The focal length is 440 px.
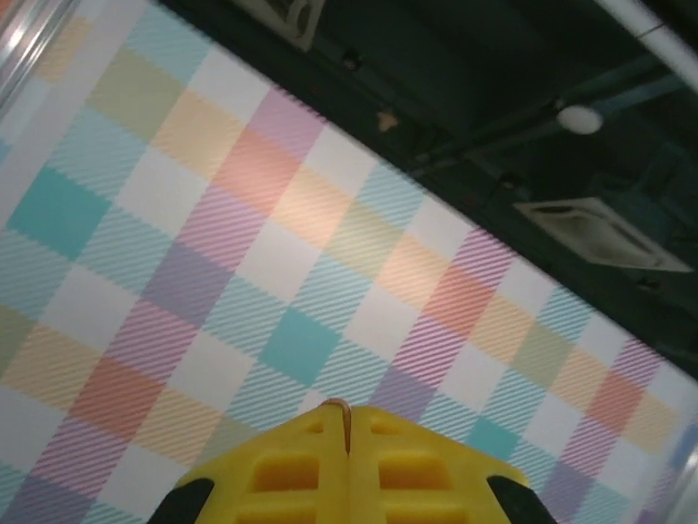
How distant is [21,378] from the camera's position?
1.756ft

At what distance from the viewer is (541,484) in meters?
0.730

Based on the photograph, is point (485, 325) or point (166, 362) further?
point (485, 325)

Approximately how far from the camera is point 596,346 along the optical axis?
0.727 meters

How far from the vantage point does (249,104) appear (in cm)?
56.9

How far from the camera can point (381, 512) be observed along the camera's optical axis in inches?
2.24

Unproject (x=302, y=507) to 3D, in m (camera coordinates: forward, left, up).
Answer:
(0.057, 0.006, -0.033)

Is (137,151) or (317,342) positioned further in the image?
(317,342)

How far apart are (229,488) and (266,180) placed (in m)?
0.549

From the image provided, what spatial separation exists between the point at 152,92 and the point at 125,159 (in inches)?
3.56

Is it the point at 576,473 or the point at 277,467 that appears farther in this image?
the point at 576,473

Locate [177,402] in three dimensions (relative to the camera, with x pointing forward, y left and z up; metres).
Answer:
(0.581, 0.231, -0.189)

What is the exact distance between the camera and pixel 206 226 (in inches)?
22.46

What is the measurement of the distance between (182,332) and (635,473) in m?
0.810

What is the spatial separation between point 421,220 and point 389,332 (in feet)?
0.556

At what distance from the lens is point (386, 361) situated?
64.6cm

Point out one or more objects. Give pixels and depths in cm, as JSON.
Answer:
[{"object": "checked backdrop", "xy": [218, 276], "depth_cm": 58.0}]

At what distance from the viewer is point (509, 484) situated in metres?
0.061
